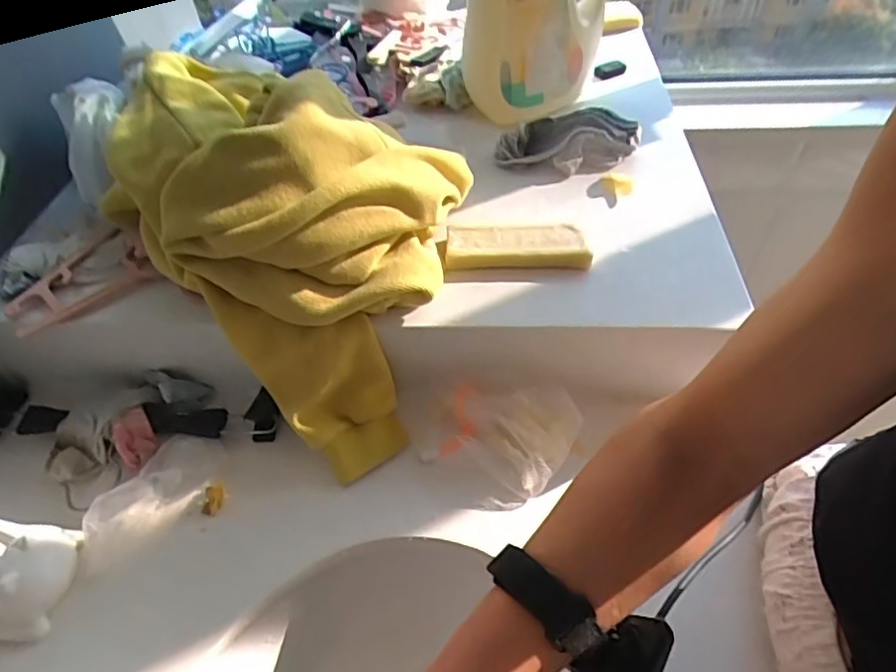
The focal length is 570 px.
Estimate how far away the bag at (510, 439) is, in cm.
49.4
